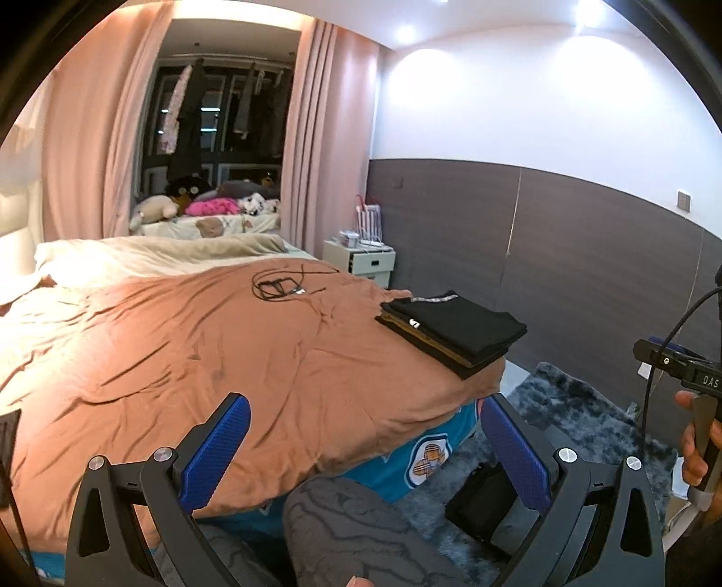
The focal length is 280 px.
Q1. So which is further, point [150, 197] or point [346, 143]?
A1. point [346, 143]

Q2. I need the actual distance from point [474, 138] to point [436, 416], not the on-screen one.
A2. 1.62 meters

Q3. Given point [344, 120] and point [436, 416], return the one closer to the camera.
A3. point [436, 416]

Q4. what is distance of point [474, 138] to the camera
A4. 1.36 meters

